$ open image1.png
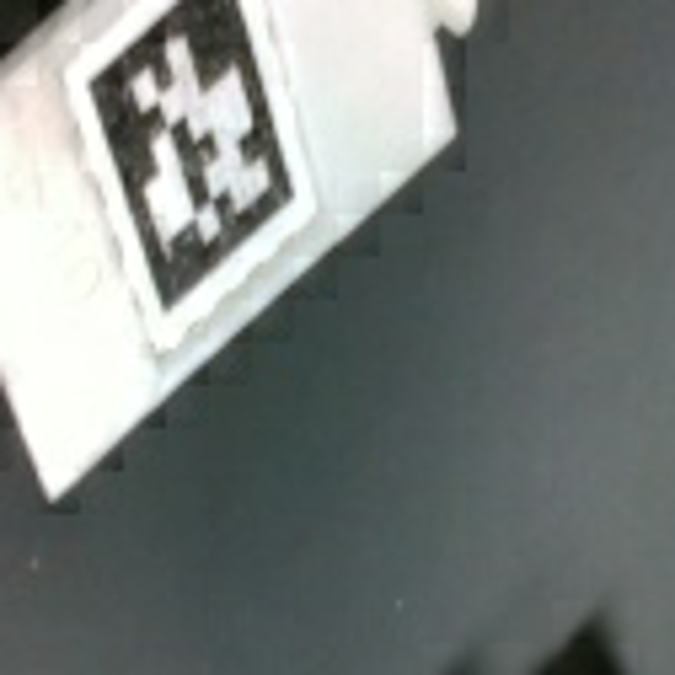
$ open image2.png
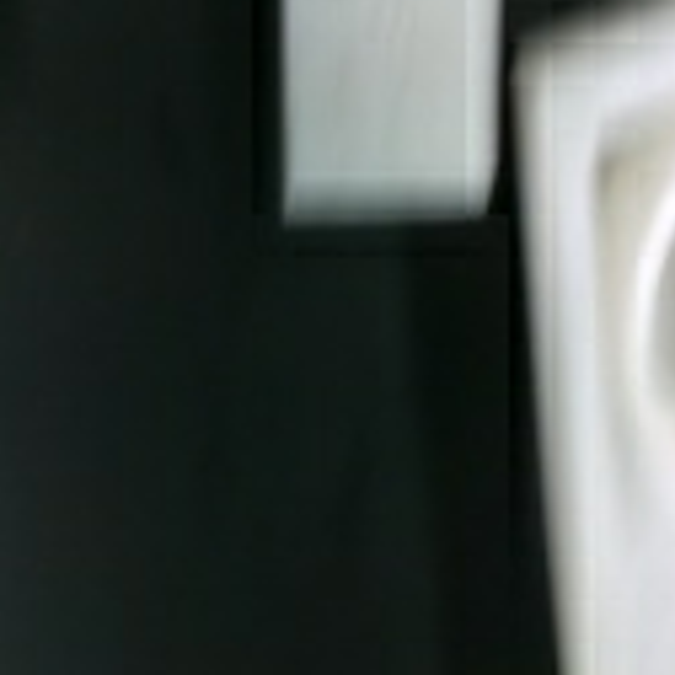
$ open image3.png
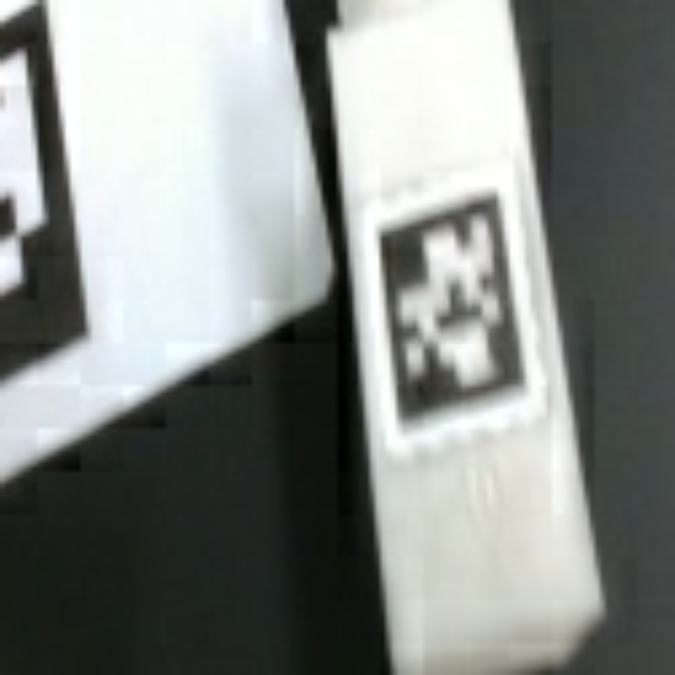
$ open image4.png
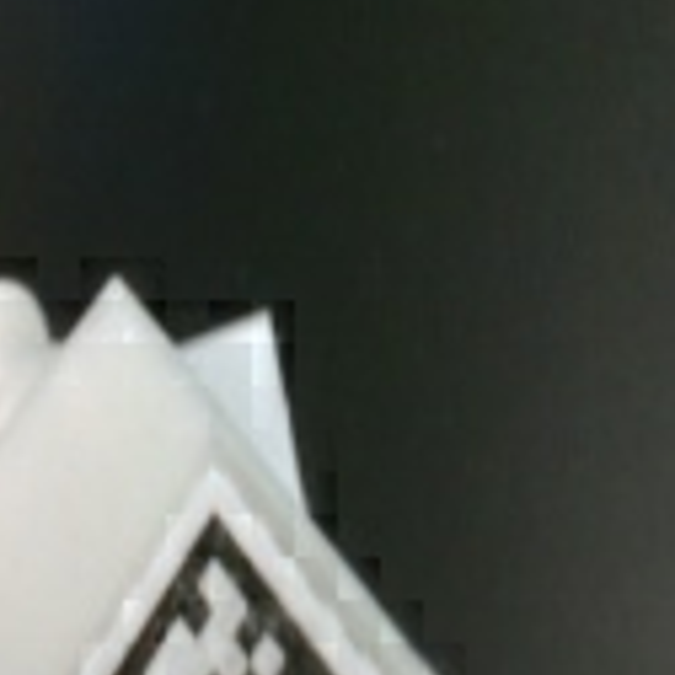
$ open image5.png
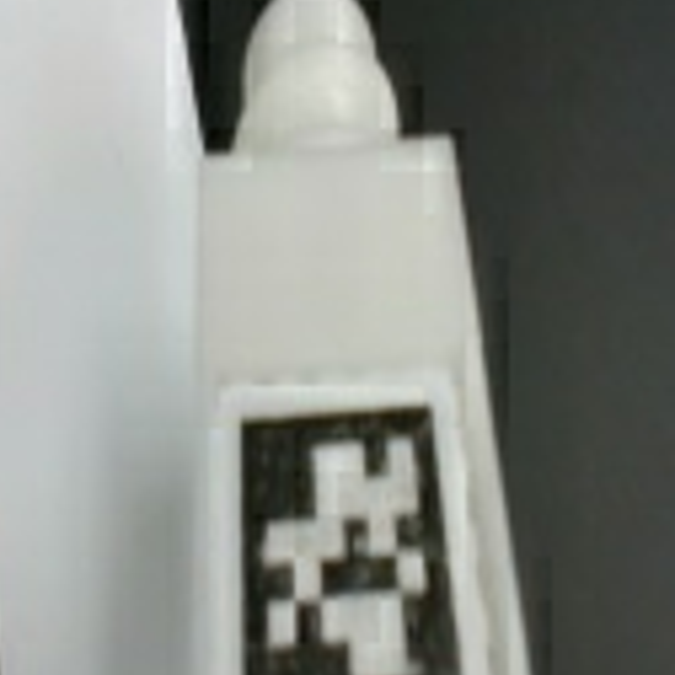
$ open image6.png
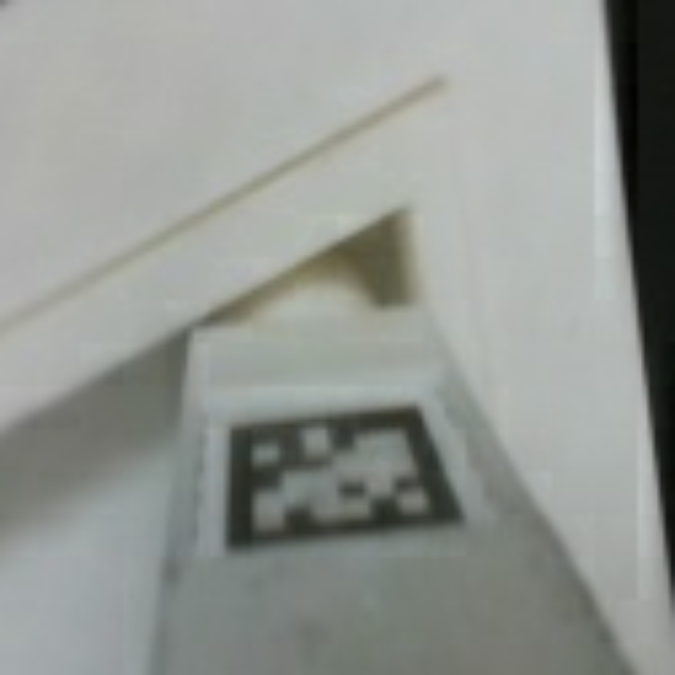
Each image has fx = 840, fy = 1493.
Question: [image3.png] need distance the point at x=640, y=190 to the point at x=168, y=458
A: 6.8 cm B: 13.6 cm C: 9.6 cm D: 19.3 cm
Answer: C

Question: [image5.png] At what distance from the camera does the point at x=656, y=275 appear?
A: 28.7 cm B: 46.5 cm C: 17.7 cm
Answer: C

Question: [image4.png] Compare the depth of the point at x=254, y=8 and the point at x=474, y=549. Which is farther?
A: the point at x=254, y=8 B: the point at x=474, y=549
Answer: A

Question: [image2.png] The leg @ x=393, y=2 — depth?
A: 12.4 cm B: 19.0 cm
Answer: A

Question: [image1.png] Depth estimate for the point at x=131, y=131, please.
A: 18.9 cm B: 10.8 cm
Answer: B

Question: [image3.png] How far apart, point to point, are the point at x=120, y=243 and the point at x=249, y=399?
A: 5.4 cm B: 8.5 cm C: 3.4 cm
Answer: C

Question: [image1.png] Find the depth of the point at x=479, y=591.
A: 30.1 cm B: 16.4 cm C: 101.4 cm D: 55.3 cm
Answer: B

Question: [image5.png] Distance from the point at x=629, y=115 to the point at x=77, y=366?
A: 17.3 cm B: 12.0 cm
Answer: B

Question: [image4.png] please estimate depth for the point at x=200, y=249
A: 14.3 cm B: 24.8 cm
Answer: A

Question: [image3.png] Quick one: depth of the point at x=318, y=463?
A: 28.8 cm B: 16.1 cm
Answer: B

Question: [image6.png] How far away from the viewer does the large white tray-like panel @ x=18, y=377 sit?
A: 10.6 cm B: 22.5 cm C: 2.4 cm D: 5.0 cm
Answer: A

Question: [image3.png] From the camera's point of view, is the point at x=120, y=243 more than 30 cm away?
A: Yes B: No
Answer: B

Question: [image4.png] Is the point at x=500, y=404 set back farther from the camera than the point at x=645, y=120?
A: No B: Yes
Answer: A

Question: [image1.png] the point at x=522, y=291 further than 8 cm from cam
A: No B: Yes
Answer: B

